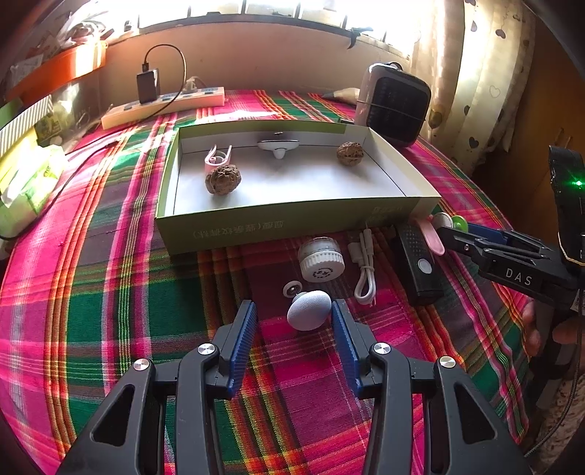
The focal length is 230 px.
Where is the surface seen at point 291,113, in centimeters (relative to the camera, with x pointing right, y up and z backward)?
(-0.1, 23.8, -34.7)

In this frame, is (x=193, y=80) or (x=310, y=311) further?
(x=193, y=80)

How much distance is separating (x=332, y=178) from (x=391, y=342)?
0.546ft

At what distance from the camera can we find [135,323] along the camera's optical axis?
0.353 feet

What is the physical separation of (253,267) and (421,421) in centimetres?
15.2

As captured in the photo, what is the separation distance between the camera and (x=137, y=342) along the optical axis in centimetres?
10.1

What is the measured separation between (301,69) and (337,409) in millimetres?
680

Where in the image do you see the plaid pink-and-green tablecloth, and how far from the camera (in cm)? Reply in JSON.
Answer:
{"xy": [110, 292], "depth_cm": 11.4}

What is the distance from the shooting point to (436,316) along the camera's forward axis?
0.141 meters

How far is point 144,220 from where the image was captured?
0.508ft

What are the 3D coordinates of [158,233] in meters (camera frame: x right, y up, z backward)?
(-0.101, 0.011, -0.149)

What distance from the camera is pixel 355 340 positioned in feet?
0.266

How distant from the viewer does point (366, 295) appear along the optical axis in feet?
0.442

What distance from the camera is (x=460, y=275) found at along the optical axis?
6.73 inches

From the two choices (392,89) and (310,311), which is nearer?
(310,311)

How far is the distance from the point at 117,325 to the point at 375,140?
0.324m

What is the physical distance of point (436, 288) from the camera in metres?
0.131

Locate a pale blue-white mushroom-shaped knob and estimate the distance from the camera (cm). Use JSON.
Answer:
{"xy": [309, 311], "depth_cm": 11.2}

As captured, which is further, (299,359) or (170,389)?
(299,359)

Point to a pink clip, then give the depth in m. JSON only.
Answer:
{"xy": [216, 157], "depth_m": 0.198}
